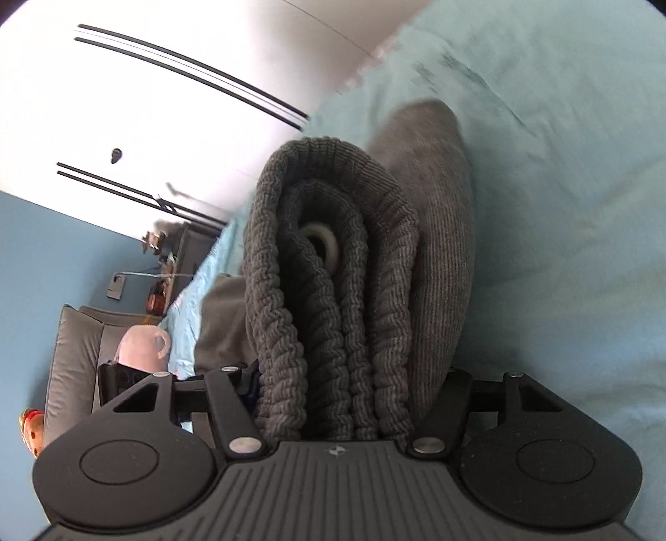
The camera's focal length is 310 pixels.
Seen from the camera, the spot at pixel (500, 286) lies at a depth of thirteen centimetres.
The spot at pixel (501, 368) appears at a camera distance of twelve centimetres.
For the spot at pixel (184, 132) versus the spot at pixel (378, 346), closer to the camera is the spot at pixel (378, 346).
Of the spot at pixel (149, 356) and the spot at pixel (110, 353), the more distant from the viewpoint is the spot at pixel (110, 353).
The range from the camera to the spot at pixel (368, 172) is nine centimetres.
